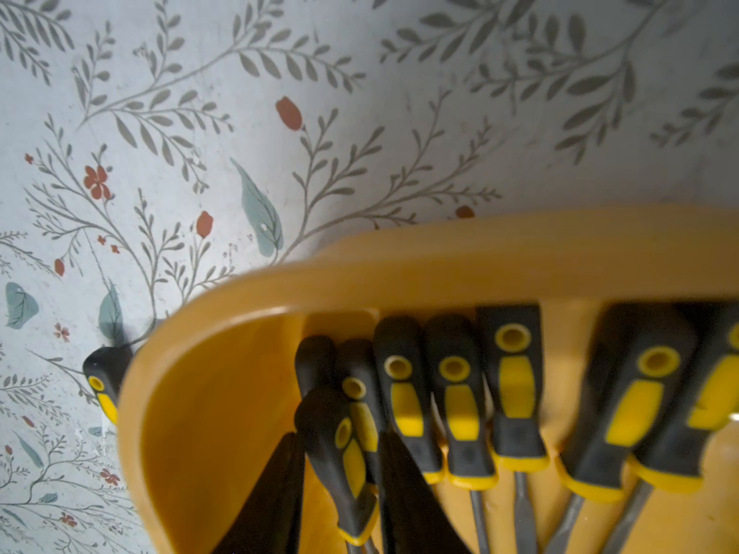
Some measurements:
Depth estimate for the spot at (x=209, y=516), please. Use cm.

7.9 cm

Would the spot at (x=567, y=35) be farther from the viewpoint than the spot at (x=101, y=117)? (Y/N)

N

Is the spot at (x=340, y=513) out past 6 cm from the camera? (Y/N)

Y

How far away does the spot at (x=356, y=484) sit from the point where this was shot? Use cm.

10.4 cm

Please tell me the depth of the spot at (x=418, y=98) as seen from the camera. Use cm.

8.8 cm

